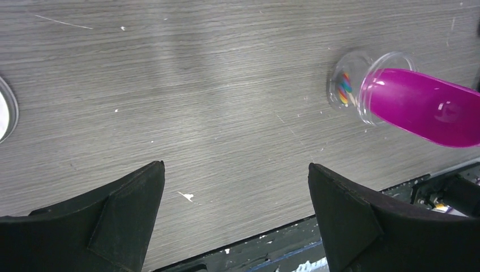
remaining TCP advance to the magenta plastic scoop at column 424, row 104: 9.1 cm
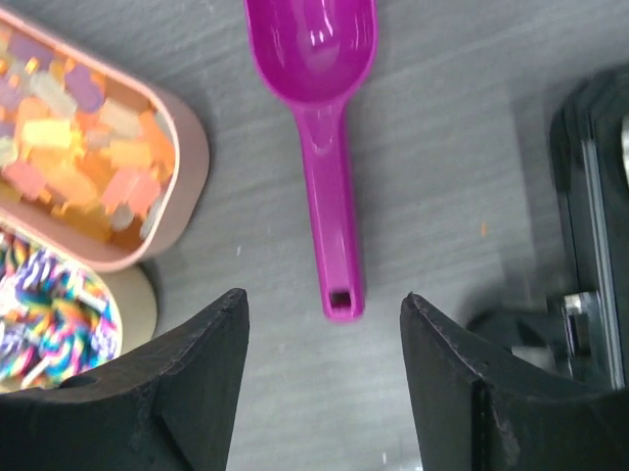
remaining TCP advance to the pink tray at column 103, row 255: 7.2 cm
